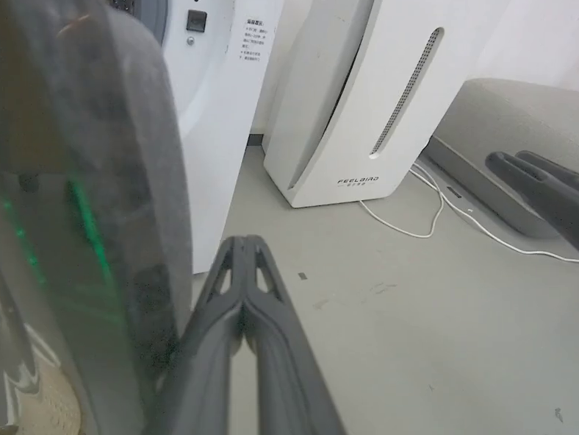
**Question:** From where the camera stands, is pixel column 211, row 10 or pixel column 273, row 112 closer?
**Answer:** Pixel column 211, row 10

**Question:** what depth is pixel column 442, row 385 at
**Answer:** About 28.5 inches

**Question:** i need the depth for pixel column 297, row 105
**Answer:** About 37.1 inches

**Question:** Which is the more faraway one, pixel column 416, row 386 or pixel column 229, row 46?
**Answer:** Pixel column 416, row 386

